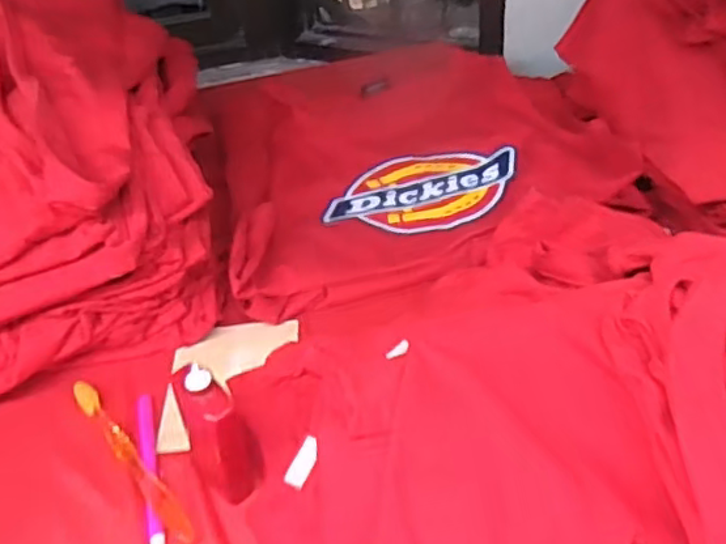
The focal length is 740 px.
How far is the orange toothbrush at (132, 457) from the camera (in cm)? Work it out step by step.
Edge pixels: (78, 381), (190, 543)
Physical span parallel to the image plane ~ 14.9 cm
Apparent span = sqrt((190 - 78)**2 + (543 - 381)**2) = 197 px
Distance from the camera = focal length * physical span / apparent span = 740 * 14.9 / 197 = 56.0 cm
